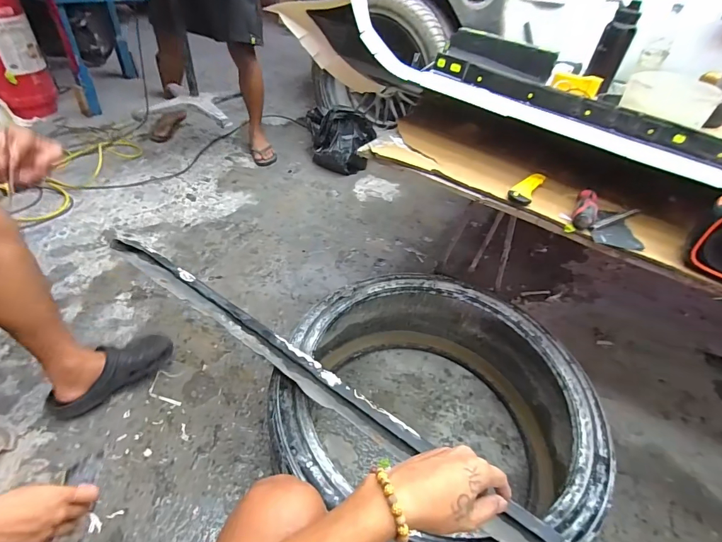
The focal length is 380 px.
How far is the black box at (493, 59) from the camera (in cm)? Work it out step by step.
Opposite edges: (449, 42), (552, 69)
Real span ≈ 33.7 cm
Span in the image = √((552 − 449)² + (69 − 42)²) = 106 px
Distance from the camera = focal length × real span / span in the image = 380 × 33.7 / 106 = 120.8 cm
